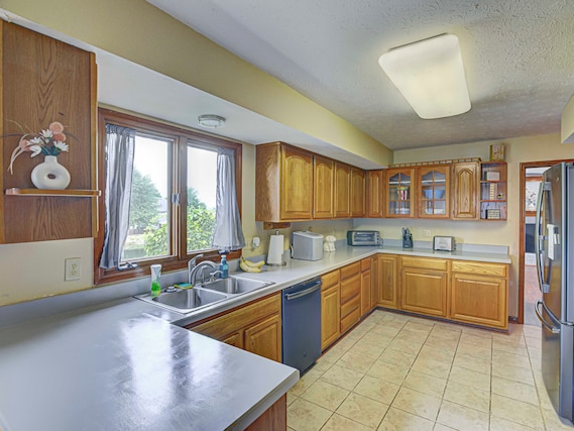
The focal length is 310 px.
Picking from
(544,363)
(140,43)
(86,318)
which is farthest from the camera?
(544,363)

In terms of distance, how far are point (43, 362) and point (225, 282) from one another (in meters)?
1.37

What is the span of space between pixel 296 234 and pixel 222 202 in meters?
1.00

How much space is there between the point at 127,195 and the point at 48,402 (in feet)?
4.22

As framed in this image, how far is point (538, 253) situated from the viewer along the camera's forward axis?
2.41 metres

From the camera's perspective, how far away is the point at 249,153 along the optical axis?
292 centimetres

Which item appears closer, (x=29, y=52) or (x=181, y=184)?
(x=29, y=52)

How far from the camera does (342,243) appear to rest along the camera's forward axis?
458cm

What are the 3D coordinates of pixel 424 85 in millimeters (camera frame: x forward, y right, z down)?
(1848, 820, -780)

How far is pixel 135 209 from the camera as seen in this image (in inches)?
81.7

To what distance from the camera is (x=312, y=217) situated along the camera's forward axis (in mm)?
3236

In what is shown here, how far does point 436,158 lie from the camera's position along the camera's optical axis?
430 cm

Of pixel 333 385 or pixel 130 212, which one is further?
pixel 333 385

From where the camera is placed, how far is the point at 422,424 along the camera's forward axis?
2.00 m

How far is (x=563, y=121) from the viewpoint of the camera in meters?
2.81

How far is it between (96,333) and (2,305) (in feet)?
1.67

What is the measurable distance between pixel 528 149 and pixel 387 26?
10.7 ft

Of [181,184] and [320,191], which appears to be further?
[320,191]

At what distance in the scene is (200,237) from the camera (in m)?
2.55

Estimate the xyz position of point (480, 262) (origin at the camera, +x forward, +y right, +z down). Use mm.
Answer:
(3521, 2200, 539)

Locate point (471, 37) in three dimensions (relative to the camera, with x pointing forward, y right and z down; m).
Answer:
(1.63, 0.97, -0.93)

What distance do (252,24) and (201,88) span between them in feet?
1.29

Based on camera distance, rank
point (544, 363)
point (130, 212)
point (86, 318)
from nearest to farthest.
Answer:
point (86, 318)
point (130, 212)
point (544, 363)
